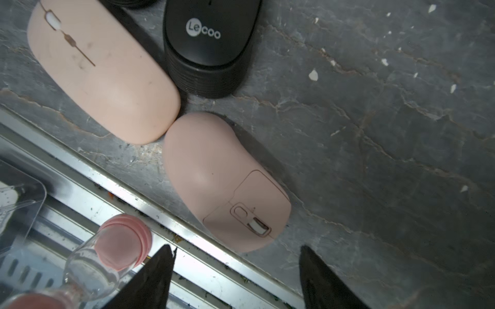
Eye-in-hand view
Not the length, the width: how wide is the pink mouse at (227, 190)?
a. 5.3cm
b. 8.6cm
Answer: a
How long is the pink mouse at (227, 190) from one end to the other?
a. 20.0cm
b. 36.9cm
c. 10.9cm
d. 67.9cm
Answer: c
Where along the depth axis is the pink mouse at (227, 190), counting from the camera?
a. 11.1cm
b. 24.0cm
Answer: a
In this picture, how far from the camera is the black mouse at (208, 28)?
a. 5.2cm
b. 10.3cm
c. 20.4cm
Answer: b
